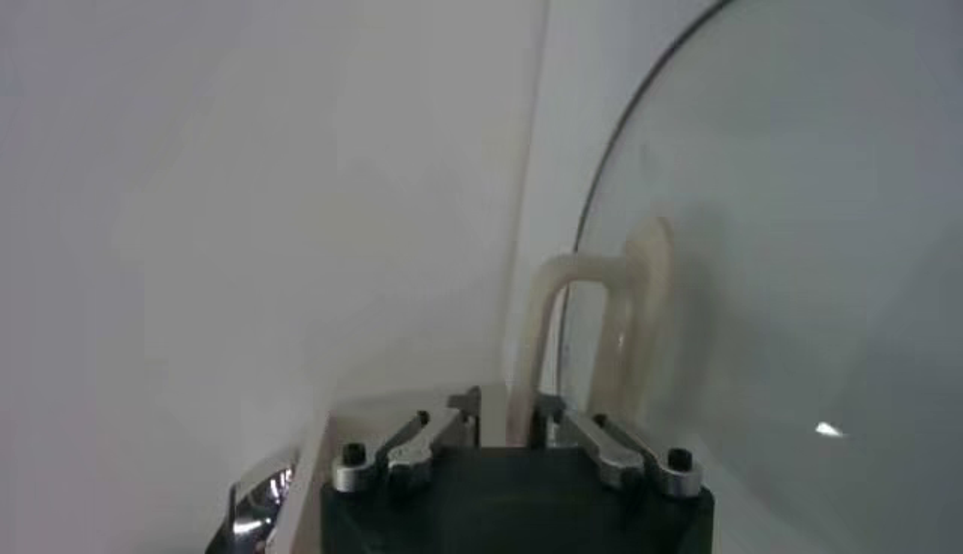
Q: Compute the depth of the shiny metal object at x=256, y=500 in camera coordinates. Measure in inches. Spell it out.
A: twenty inches
